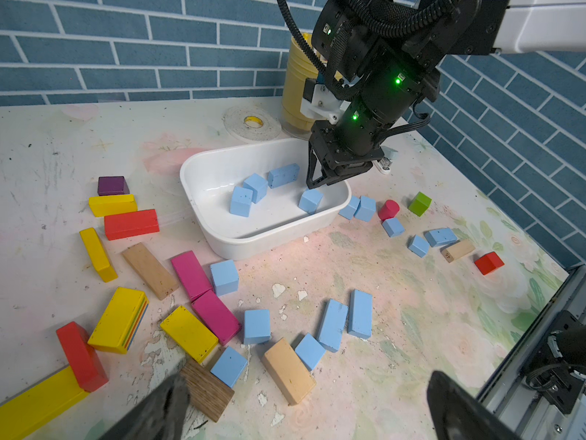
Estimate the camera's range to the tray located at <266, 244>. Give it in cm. about 35.4 cm
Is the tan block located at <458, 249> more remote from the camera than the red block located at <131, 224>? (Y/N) Y
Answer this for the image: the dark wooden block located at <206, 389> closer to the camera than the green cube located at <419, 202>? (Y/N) Y
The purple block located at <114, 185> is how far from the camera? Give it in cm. about 35.3 cm
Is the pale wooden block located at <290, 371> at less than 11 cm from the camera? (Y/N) N
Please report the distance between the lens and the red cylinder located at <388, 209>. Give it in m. about 0.451 m
